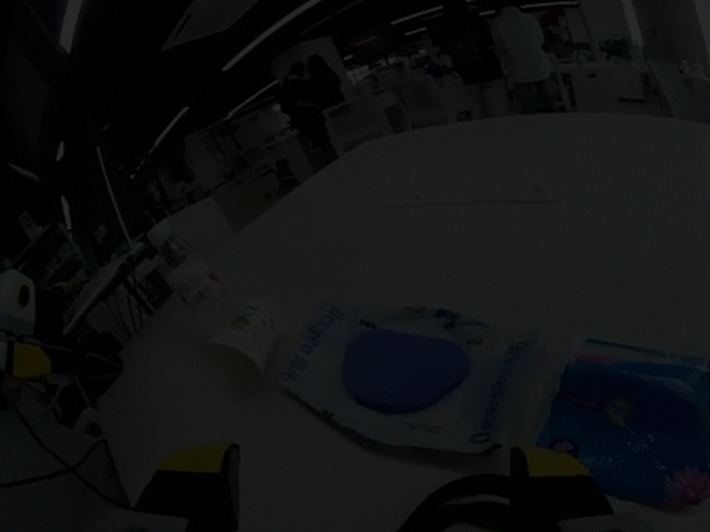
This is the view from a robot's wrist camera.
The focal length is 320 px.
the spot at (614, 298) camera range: 207 mm.
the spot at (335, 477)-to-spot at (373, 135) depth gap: 2629 mm.
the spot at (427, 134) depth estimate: 923 mm.
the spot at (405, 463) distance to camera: 178 mm.
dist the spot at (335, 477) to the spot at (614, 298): 264 mm.
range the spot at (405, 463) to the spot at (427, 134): 937 mm.
